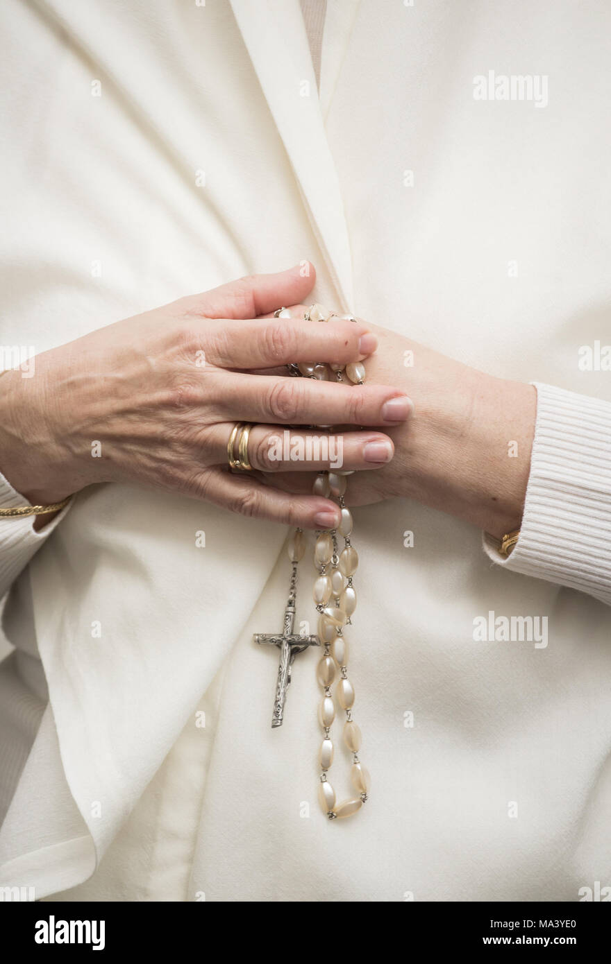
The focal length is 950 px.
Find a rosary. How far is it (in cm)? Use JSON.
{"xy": [327, 605], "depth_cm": 36.0}
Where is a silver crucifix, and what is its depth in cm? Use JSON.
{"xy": [286, 655], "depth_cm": 35.7}
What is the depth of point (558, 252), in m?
0.356
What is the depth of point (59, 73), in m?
0.395
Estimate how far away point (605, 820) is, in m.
0.357
